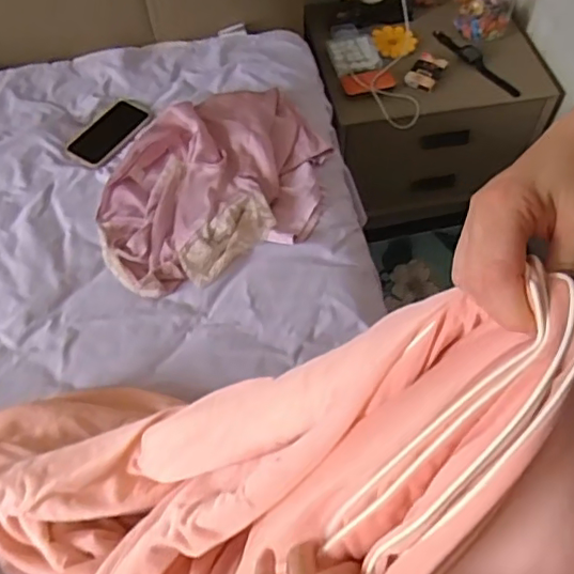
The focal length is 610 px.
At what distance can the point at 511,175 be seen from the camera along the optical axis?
319 mm

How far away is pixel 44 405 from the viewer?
75.5cm

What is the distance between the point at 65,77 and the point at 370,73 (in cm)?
59.5

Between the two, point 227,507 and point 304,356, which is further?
point 304,356

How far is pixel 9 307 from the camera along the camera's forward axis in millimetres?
902

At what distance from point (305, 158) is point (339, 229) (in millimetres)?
139

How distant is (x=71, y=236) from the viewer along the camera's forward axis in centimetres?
94.7

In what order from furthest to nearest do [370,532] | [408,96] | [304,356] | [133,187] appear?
[408,96] > [133,187] > [304,356] > [370,532]

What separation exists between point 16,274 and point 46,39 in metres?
0.46

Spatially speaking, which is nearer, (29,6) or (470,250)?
(470,250)

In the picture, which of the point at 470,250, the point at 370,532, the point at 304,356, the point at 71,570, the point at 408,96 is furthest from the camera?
the point at 408,96

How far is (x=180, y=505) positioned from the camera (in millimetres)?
621

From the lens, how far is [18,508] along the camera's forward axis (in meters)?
0.69

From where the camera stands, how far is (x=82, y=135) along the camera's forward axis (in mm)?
1027

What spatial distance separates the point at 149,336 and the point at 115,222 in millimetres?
194

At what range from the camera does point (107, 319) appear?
0.89m

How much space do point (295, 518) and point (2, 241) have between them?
670 millimetres

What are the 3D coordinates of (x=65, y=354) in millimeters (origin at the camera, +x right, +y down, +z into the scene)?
(-296, 84, 869)

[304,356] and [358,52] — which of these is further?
[358,52]

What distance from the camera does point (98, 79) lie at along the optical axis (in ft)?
3.57

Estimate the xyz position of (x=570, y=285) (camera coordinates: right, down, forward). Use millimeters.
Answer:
(146, -2, 301)

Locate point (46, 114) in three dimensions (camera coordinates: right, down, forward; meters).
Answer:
(-0.414, -0.306, 1.064)

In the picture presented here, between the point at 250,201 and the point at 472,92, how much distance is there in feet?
1.99
